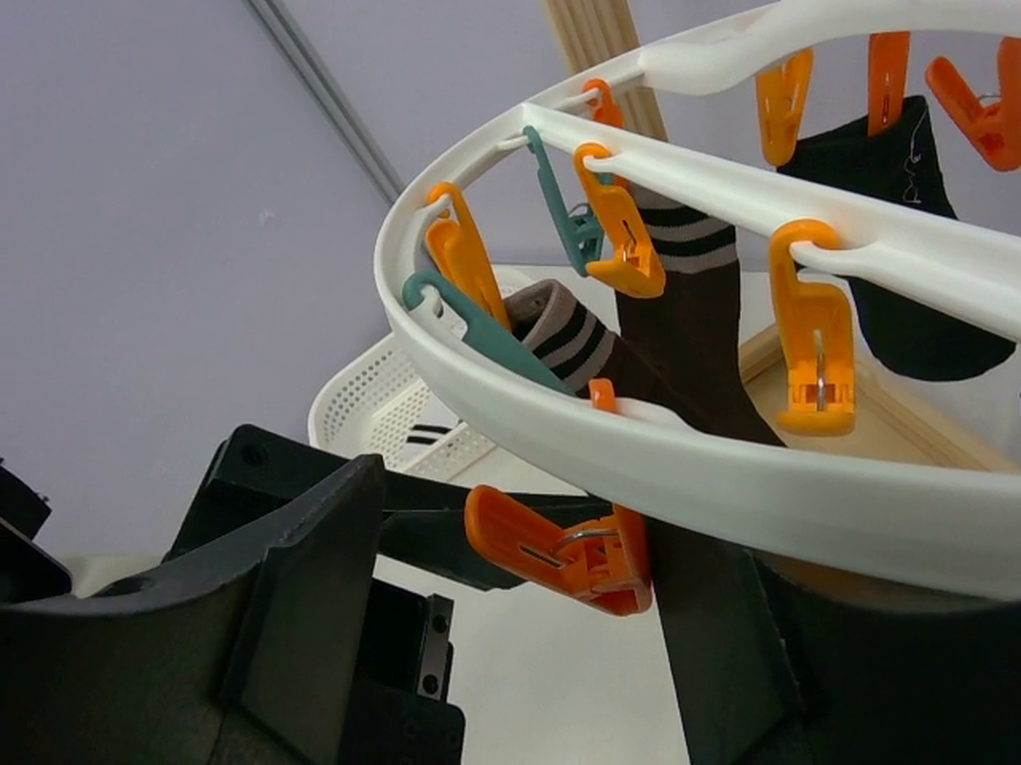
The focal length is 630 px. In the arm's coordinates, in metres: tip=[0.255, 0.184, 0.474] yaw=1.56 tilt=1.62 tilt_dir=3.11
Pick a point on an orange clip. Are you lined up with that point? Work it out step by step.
Orange clip: at (814, 311)
Spot straight below the gripper: (509, 470)
Error right in the image ~ 0.076 m
Error up in the image ~ 0.022 m
Image right, in the arm's axes = (cos(yaw), sin(yaw)) = (cos(1.56), sin(1.56)) = (0.011, 1.000)
Image up, in the arm's axes = (-sin(yaw), cos(yaw)) = (-1.000, 0.011)
Move = error right * image right + error up * image up = 0.076 * (0.011, 1.000) + 0.022 * (-1.000, 0.011) = (-0.021, 0.076) m
New position = tip + move = (0.255, 0.184) + (-0.021, 0.076) = (0.234, 0.260) m
Length of the move = sqrt((-0.021)**2 + 0.076**2) = 0.079 m
Lined up (within 0.02 m)? 0.079 >= 0.02, so no
